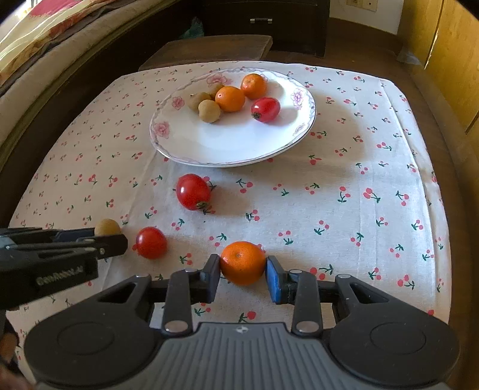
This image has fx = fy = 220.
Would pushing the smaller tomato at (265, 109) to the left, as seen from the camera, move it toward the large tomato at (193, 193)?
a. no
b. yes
b. yes
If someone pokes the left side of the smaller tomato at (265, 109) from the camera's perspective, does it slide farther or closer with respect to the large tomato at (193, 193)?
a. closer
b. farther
b. farther
